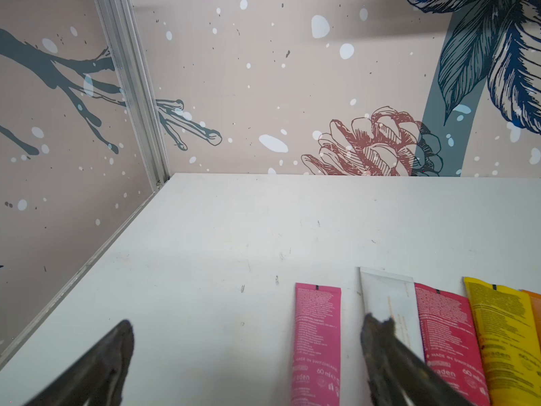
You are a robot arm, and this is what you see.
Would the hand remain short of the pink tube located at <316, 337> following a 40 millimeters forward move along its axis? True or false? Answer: True.
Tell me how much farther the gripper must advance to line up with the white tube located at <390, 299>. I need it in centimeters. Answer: 9.3 centimeters from the fingertips.
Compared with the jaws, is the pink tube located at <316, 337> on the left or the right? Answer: For the pink tube located at <316, 337>, it's right.
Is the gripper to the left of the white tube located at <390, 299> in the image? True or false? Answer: True.
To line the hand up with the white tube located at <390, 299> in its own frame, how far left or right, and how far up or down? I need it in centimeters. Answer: It's 14.2 centimeters to the right and 9.3 centimeters down in the gripper's frame.
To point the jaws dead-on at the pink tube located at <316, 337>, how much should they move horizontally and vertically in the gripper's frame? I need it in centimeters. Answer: The in-plane displacement from the gripper axis to the pink tube located at <316, 337> amounts to 6.2 centimeters to the right and 9.7 centimeters down.
